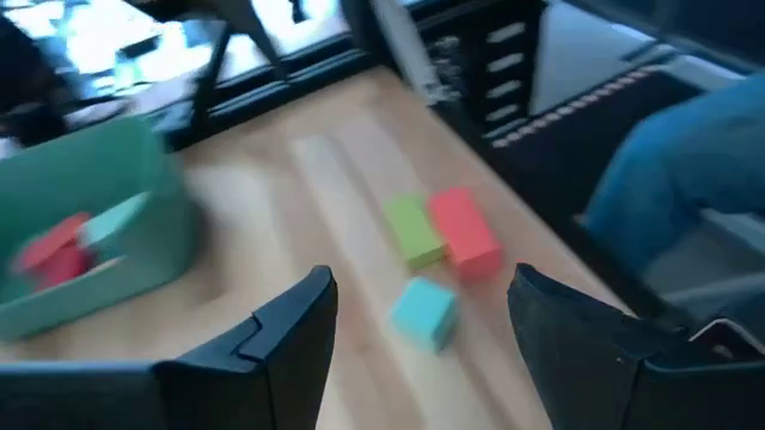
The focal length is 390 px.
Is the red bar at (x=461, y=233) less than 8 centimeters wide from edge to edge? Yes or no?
yes

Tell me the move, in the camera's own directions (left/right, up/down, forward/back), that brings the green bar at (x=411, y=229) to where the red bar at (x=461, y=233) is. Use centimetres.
3.2 centimeters to the right, then 0.2 centimeters down, then 2.8 centimeters back

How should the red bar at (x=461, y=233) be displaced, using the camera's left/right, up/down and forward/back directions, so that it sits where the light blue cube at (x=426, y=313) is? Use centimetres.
2.7 centimeters to the left, then 4.7 centimeters down, then 2.9 centimeters back

